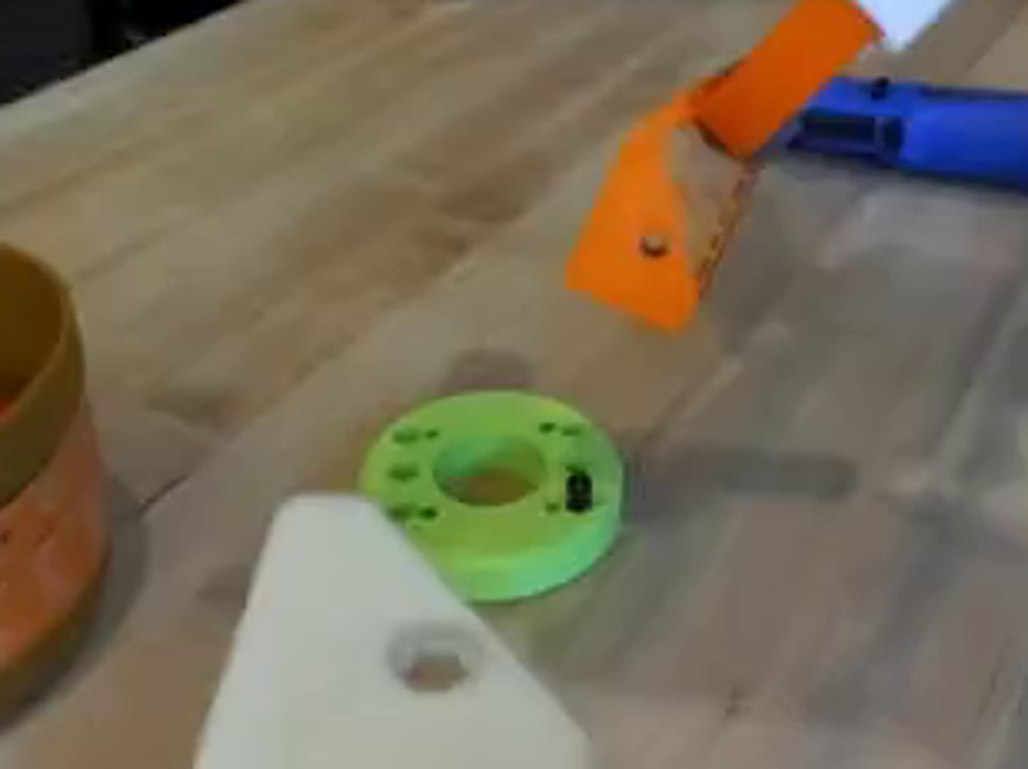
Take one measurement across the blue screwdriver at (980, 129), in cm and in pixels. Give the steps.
Real size ≈ 4.5 cm
Edges: (972, 183), (986, 90)
Size in pixels = √((986 − 972)² + (183 − 90)²) = 94 px
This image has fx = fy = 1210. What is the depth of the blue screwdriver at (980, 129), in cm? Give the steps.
Depth = focal length × real size / size in pixels = 1210 × 4.5 / 94 = 57.9 cm
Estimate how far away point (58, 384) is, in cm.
32.9
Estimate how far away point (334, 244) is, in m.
0.57
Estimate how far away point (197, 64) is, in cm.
74.5
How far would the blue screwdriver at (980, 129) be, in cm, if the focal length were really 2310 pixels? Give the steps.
Depth = focal length × real size / size in pixels = 2310 × 4.5 / 94 = 110.6 cm
